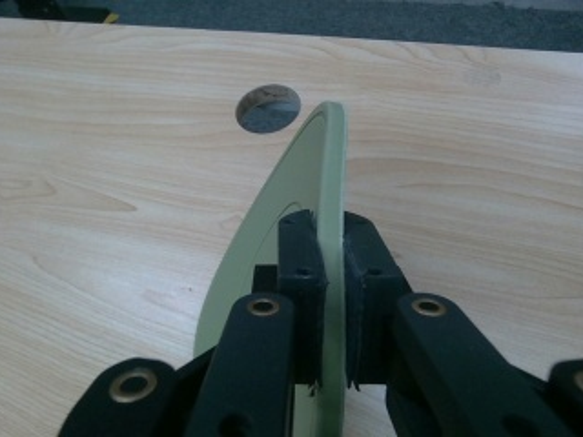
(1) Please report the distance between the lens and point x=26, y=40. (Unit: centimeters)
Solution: It's about 39cm away.
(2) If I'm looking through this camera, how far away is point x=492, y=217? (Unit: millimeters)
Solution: Maybe 228mm.
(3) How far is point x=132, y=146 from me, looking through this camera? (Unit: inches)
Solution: The depth is 12in.
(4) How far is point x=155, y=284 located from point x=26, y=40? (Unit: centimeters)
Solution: Around 32cm, point to point.
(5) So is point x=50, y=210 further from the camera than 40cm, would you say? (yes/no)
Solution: No
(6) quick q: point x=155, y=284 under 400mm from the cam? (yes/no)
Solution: Yes
